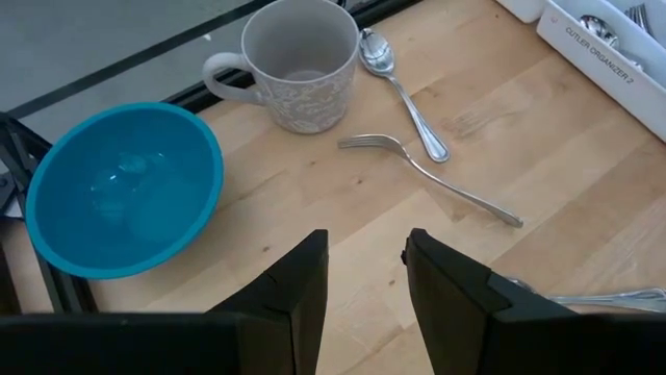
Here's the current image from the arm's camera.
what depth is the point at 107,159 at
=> approximately 30.3 cm
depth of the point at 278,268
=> approximately 7.7 cm
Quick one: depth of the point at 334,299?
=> approximately 29.6 cm
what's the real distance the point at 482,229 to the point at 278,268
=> approximately 28.7 cm
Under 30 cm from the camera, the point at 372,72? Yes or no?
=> no
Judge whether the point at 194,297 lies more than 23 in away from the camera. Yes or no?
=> no
